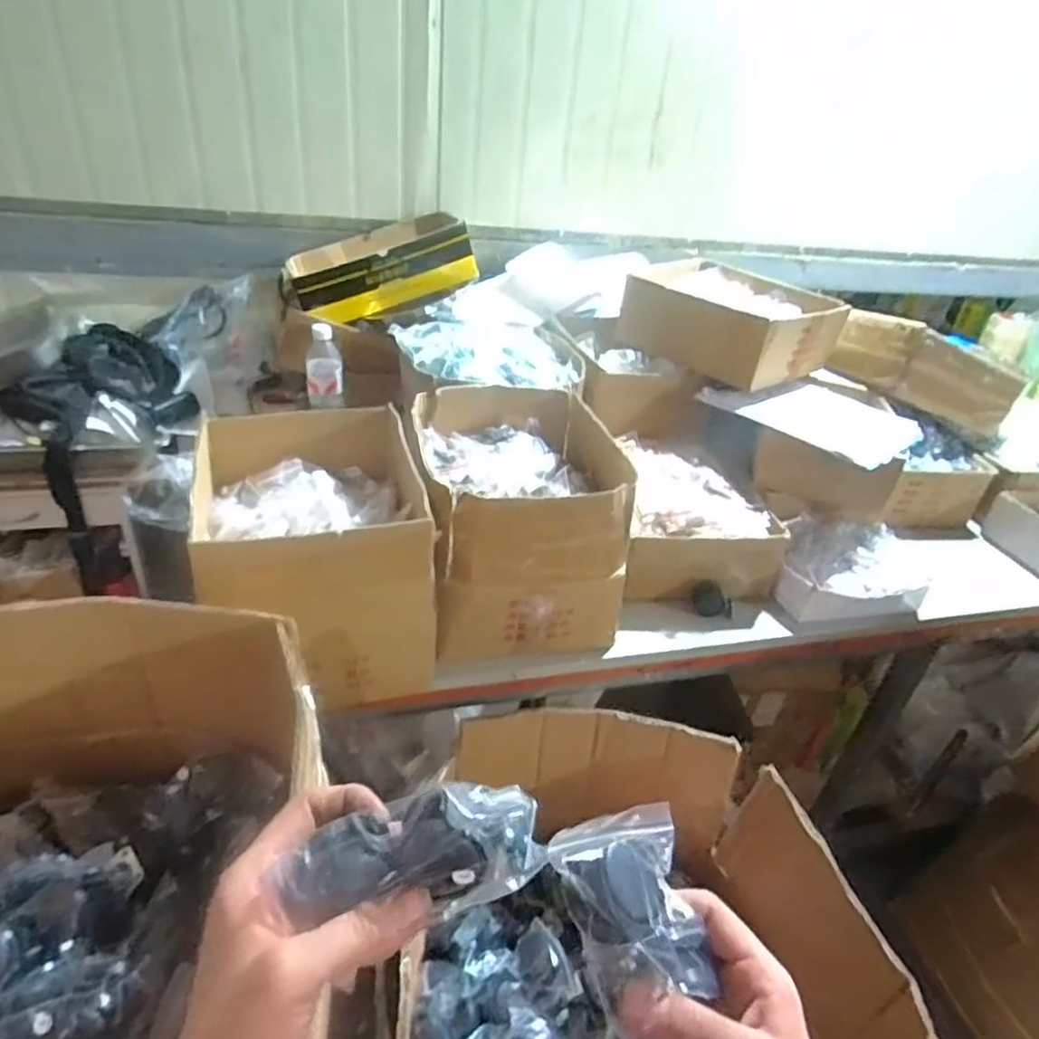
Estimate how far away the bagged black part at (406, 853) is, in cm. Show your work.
Endpoints: (279, 903), (537, 814)
Real span: about 12.9 cm
Span in pixels = sqrt((537 - 279)^2 + (903 - 814)^2) = 273 px
Focal length: about 670 px
Depth = focal length * real span / span in pixels = 670 * 12.9 / 273 = 31.7 cm
